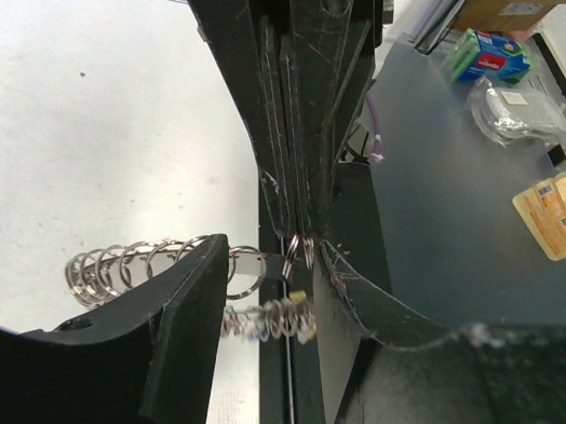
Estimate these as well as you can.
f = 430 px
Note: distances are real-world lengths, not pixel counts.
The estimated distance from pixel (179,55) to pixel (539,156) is 63.4cm.
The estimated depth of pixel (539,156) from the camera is 74.3cm.
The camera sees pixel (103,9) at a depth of 62.0cm.
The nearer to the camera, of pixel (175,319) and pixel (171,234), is pixel (175,319).
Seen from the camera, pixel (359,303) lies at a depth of 8.9cm.
